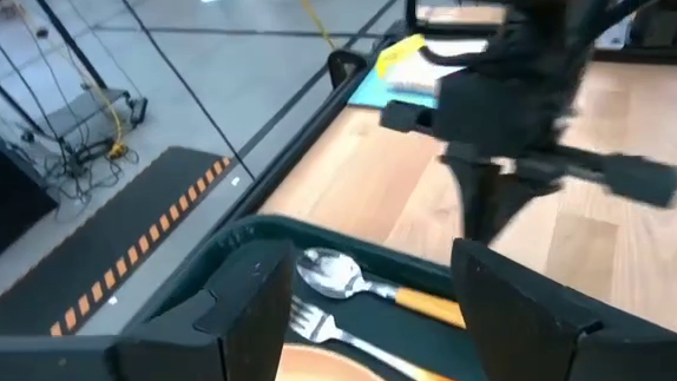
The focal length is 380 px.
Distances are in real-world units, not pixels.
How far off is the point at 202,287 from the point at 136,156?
89.87 inches

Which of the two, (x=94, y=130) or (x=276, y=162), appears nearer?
(x=276, y=162)

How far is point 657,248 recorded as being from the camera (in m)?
0.315

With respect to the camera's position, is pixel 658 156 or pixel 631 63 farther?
pixel 631 63

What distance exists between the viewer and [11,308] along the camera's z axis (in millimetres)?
1708

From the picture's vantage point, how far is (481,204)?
0.883 feet

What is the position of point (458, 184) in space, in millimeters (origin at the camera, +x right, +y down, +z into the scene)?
(85, -4, 271)

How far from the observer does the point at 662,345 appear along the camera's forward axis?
4.5 centimetres

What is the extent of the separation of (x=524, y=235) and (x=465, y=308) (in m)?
0.293

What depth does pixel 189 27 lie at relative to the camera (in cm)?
383.0

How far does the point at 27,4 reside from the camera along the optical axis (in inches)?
99.07

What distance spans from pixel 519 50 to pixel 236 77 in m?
2.862

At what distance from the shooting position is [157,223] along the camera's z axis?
6.165 ft

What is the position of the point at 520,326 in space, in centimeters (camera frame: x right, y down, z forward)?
(3.5, 2.6, 7.3)

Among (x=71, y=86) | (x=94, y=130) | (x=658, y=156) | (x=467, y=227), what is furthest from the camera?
(x=71, y=86)

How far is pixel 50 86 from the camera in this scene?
9.576ft

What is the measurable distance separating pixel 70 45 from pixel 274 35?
145.5cm

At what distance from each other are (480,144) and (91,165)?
2755mm

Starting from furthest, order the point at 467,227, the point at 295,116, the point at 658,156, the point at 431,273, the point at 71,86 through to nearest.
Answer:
the point at 71,86 > the point at 295,116 > the point at 658,156 > the point at 431,273 > the point at 467,227

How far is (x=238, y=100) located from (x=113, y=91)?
1016mm

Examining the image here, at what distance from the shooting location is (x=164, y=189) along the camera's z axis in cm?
206.1

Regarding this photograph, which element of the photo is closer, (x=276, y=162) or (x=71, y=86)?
(x=276, y=162)

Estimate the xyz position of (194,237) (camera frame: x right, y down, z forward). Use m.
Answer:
(-0.665, 0.218, 1.763)
